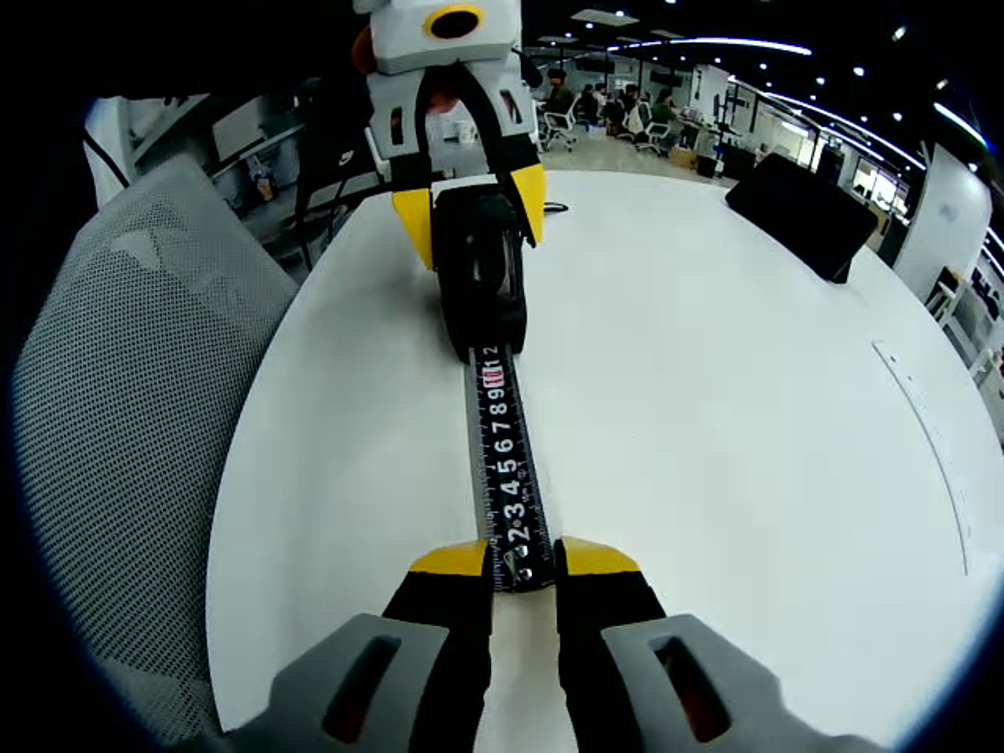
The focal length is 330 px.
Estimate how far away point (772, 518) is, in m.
0.12
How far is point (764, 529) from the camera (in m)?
0.12
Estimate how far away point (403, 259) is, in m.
0.28
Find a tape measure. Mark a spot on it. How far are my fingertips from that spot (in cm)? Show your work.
Where the fingertips would meet: at (524, 537), depth: about 12.5 cm
Tape measure: at (518, 534), depth: about 11.3 cm
Forward = object depth - fingertip depth = 11.3 - 12.5 = -1.2 cm
Right of the fingertips: about -0.3 cm
Down from the fingertips: about -0.7 cm
Straight-line distance = sqrt(forward^2 + right^2 + down^2) = sqrt((-1.2)^2 + (-0.3)^2 + (-0.7)^2) = 1.4 cm
